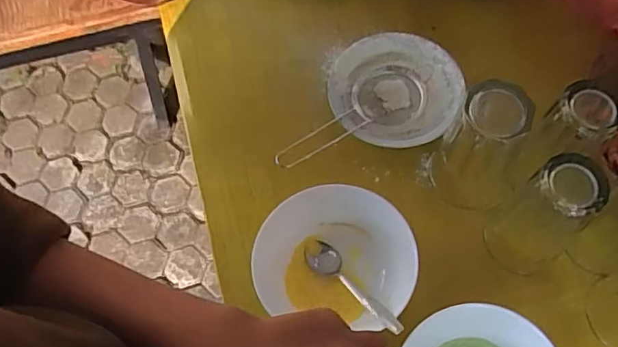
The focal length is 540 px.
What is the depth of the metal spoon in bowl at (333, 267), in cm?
49.1
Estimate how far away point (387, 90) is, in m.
0.561
